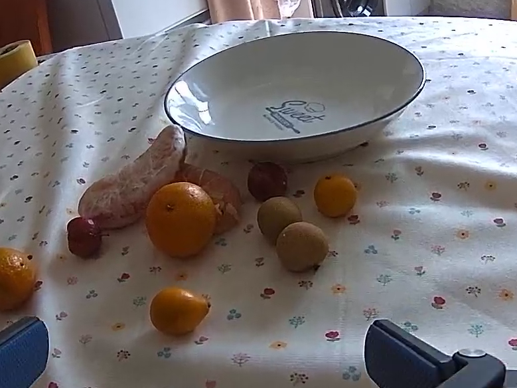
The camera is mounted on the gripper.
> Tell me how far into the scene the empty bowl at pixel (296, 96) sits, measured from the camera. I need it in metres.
Its depth is about 0.424 m.
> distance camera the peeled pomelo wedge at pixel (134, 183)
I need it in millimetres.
Around 328 mm.
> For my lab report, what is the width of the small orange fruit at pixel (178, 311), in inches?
1.1 in or so.
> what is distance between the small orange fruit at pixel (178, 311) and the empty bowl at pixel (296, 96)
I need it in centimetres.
Around 25.2 cm, point to point.
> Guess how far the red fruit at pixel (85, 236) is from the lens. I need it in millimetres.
About 312 mm.
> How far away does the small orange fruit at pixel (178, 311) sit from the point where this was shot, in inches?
Looks like 9.6 in.
